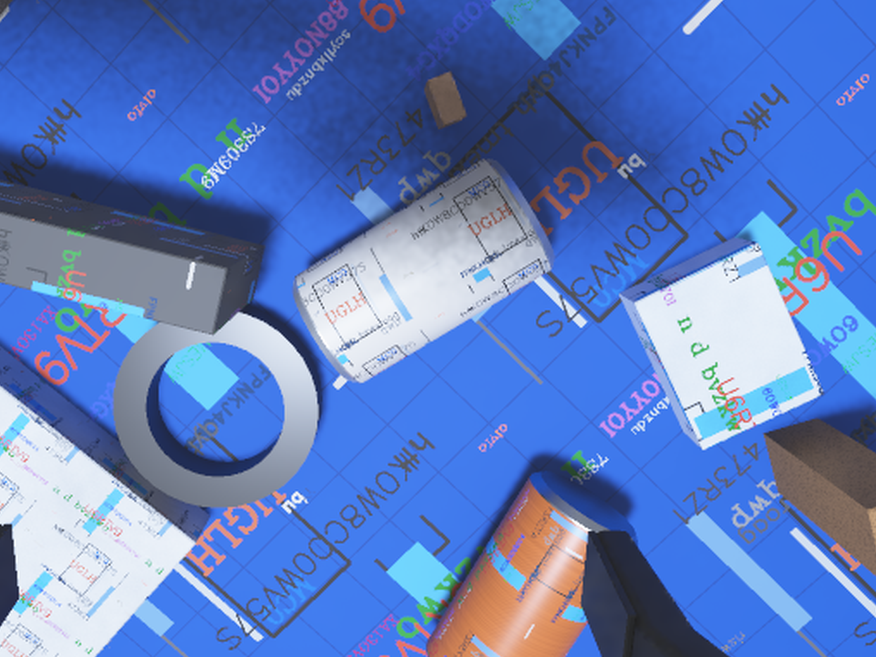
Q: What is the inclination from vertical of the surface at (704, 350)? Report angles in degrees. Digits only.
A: 90
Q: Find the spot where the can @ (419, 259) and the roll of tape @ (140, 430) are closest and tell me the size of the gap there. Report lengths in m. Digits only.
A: 0.018
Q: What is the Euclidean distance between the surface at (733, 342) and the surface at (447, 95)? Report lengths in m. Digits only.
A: 0.196
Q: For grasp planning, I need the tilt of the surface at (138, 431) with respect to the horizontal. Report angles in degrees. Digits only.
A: 1
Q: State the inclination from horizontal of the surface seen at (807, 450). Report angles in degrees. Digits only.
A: 90
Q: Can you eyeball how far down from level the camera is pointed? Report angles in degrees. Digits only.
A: 79
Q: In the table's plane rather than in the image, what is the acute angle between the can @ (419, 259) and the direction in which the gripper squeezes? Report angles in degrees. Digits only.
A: 33
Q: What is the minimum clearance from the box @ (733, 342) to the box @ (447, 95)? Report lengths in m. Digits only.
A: 0.129
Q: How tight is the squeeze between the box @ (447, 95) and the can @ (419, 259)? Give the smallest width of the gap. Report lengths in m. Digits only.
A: 0.022
